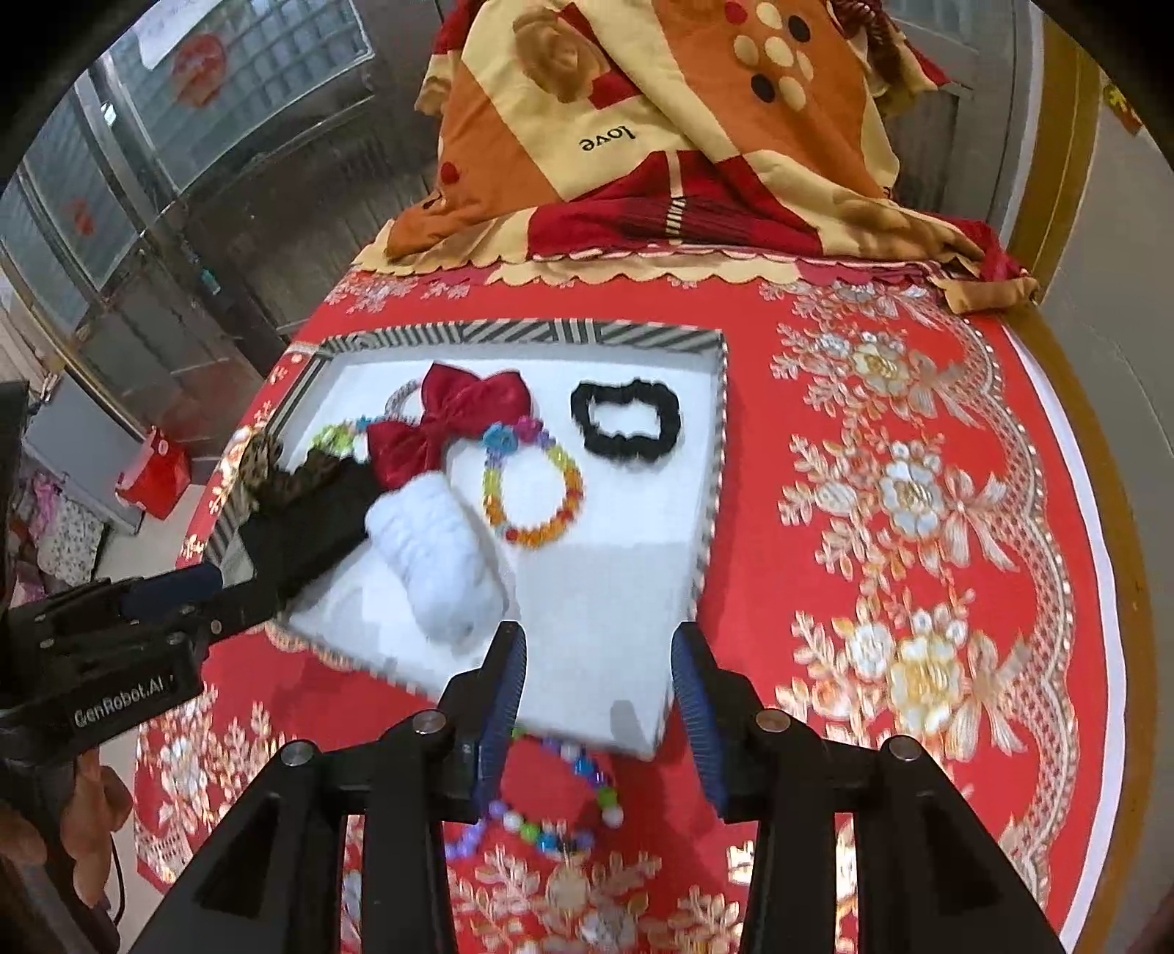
### Tell me the width of the black scrunchie in the real world.
(A) 5.8 centimetres (B) 9.2 centimetres (C) 3.7 centimetres (D) 2.3 centimetres
A

### How far apart are the red floral cloth at (x=902, y=574) and the black scrunchie at (x=605, y=445) in real space, point to point?
(A) 10.5 centimetres (B) 17.8 centimetres (C) 51.4 centimetres (D) 30.3 centimetres
B

### So how far away from us is the black scrunchie in this picture?
(A) 7.4 centimetres (B) 13.5 centimetres (C) 24.6 centimetres (D) 44.9 centimetres
C

